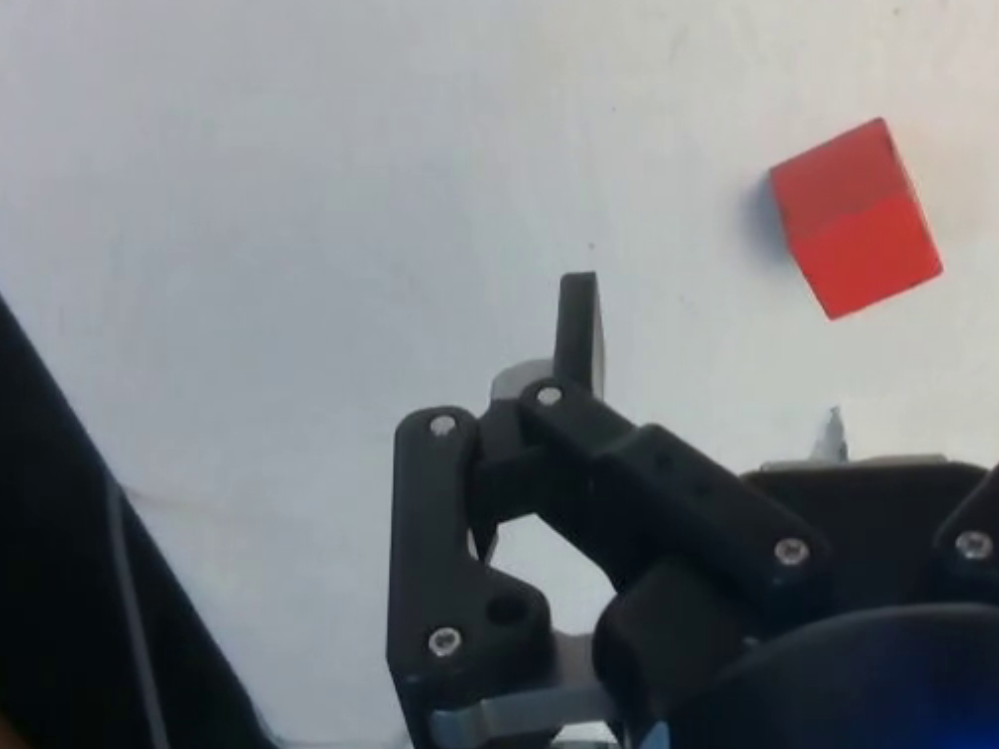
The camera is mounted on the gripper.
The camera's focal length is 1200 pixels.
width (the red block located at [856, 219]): 51 mm
